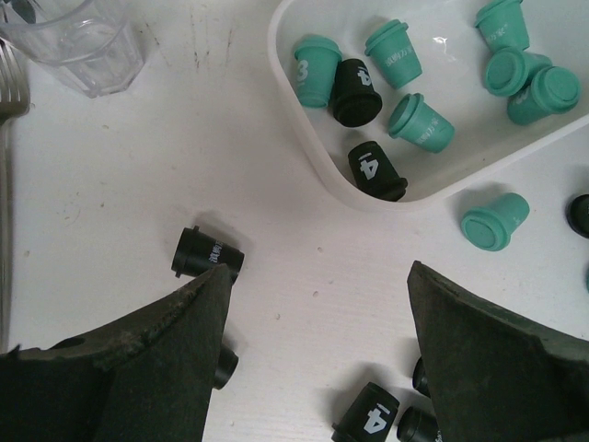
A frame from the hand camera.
**What depth would a depth sensor at the camera report for the point at (20, 45)? Answer in mm. Just the number.**
204

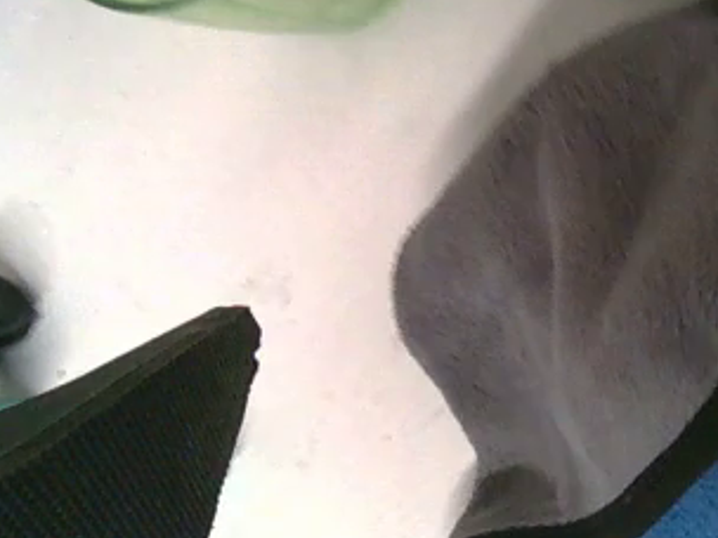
**What depth would a depth sensor at the camera report for the point at (260, 97)? Answer in mm. Just the number.**
324

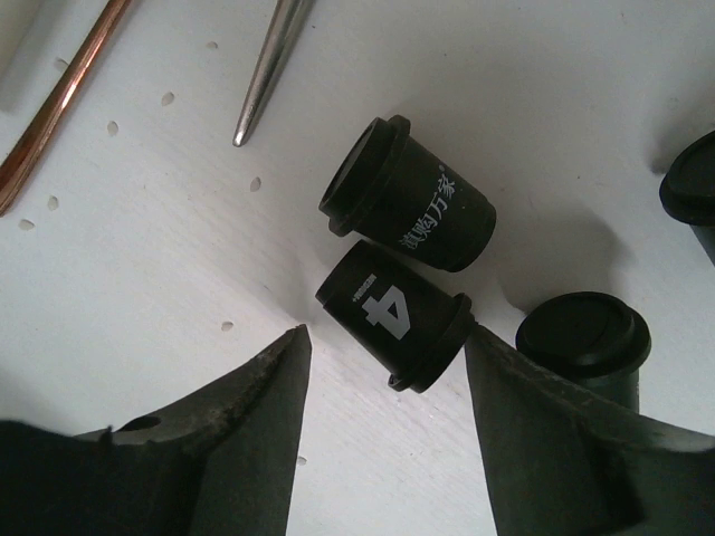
**What depth would a depth sensor at the camera report for the point at (140, 250)? Answer in mm. Just the number.**
156

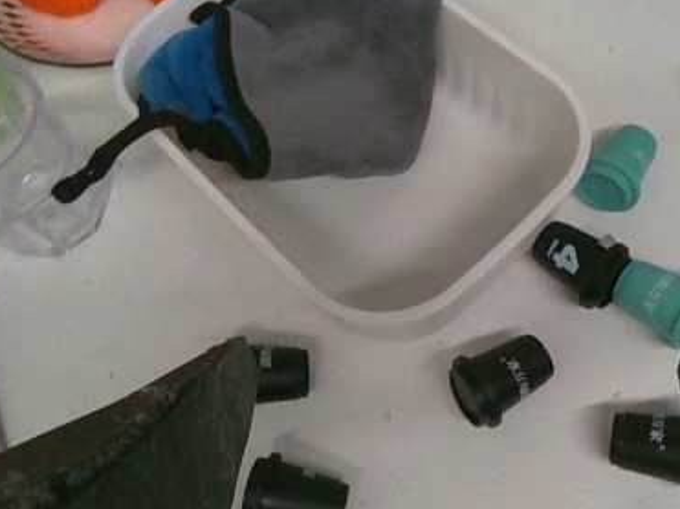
**What depth would a depth sensor at the camera report for the grey-and-blue drawstring pouch at (318, 28)? Answer in mm. Just the number.**
402

